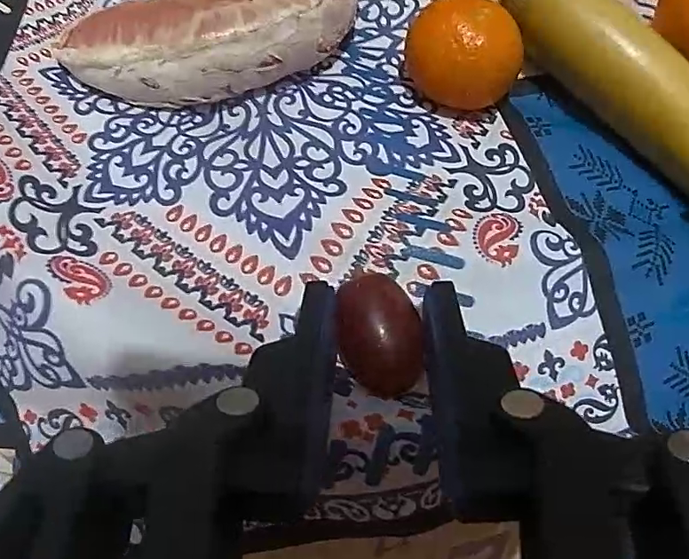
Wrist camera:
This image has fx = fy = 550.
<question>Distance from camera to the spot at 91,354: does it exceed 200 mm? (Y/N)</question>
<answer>N</answer>
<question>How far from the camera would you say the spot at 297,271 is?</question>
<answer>138 mm</answer>
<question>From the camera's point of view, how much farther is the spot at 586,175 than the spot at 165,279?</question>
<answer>28 mm</answer>
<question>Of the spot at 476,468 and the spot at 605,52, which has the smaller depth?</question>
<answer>The spot at 476,468</answer>
